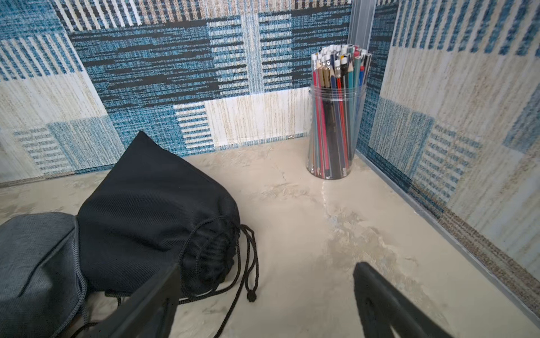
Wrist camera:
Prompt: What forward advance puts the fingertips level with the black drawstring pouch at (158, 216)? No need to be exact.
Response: Approx. 107 mm.

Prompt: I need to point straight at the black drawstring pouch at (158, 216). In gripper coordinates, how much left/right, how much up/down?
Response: 126 mm to the left, 56 mm down.

